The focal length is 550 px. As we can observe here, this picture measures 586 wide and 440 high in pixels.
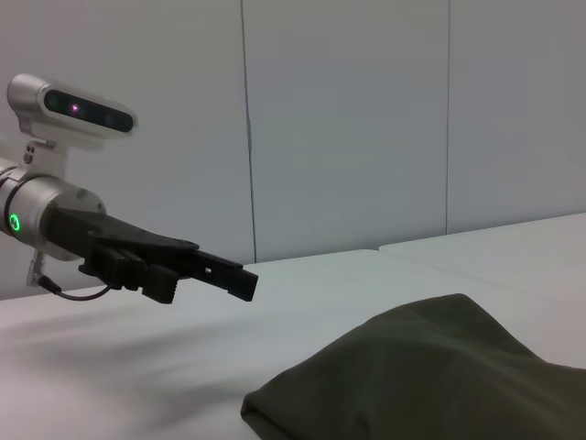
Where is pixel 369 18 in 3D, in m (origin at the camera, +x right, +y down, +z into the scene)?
(0.117, -0.333, 0.919)

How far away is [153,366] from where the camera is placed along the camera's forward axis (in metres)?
0.49

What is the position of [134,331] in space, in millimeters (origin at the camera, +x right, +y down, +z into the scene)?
(-173, 116, 587)

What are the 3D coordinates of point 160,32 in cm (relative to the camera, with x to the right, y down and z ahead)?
(-19.2, -26.4, 78.2)

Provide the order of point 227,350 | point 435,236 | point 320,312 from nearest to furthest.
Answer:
point 227,350 → point 320,312 → point 435,236

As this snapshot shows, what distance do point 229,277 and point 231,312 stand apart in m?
0.21

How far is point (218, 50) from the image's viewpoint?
0.82 metres

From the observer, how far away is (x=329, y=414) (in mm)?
375

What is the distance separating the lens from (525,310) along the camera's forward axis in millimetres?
606

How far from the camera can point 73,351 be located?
539 millimetres

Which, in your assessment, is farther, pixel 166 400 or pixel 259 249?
pixel 259 249

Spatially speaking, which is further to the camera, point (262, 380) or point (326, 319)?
point (326, 319)

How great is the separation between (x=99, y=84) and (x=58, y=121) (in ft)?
1.07

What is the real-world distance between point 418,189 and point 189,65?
1.525 ft

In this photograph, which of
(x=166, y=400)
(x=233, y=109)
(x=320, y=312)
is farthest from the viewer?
(x=233, y=109)

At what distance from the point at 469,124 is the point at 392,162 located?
0.18 metres

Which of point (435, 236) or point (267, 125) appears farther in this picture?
point (435, 236)

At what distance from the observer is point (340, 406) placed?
380 millimetres

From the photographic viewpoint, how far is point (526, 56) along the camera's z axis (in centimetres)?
107.7

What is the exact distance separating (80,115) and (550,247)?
0.75m

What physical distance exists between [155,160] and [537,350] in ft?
1.83

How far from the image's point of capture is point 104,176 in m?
0.78

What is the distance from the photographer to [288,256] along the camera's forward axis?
920mm
